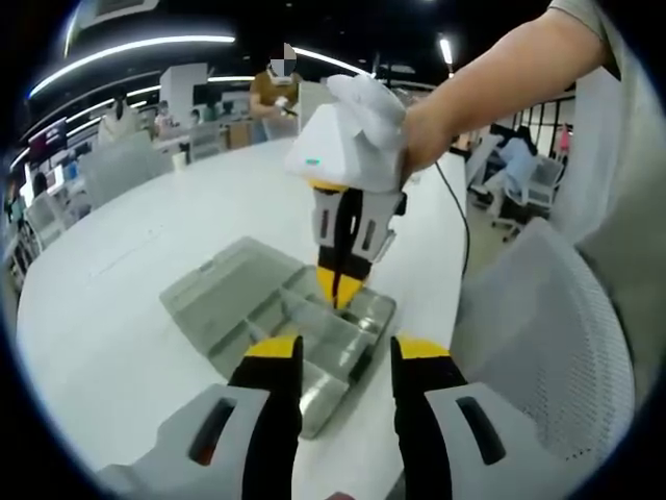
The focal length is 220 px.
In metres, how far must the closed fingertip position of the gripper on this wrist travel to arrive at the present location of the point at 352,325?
0.071

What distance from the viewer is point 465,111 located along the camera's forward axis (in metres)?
0.158

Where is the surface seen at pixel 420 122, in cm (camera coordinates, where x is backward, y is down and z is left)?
(-16.6, -10.7, -6.9)

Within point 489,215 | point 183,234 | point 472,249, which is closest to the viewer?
point 183,234

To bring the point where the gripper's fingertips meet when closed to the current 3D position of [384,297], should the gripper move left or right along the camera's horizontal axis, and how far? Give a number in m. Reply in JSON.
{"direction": "right", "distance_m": 0.047}

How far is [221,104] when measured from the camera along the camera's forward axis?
9.209 ft

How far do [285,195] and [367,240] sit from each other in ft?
1.361

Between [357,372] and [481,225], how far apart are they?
2.788 m

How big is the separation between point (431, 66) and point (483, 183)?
3.260 metres

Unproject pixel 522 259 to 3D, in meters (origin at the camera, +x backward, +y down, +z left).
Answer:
(-0.209, 0.021, -0.226)

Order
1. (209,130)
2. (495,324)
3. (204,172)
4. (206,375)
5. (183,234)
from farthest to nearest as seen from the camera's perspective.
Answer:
(209,130), (204,172), (183,234), (495,324), (206,375)

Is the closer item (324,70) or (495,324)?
(495,324)

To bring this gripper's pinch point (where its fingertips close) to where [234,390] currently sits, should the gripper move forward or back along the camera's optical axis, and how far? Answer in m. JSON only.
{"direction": "back", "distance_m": 0.068}

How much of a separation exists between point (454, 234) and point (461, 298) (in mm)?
188

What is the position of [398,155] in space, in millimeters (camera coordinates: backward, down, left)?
(-138, -59, -38)

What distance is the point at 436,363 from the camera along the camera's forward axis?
78mm

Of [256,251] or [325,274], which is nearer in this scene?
[325,274]

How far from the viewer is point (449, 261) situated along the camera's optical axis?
1.196ft

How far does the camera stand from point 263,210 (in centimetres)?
47.1

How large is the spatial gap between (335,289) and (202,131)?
119.61 inches

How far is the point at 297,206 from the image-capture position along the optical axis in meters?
0.496

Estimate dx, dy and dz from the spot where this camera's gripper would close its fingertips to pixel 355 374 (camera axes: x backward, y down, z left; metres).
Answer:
(-0.034, 0.057, -0.013)

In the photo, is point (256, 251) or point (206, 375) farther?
point (256, 251)

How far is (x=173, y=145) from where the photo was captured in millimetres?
1892

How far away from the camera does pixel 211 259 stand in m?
0.266

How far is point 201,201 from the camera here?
20.03 inches

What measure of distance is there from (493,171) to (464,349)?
3204 mm
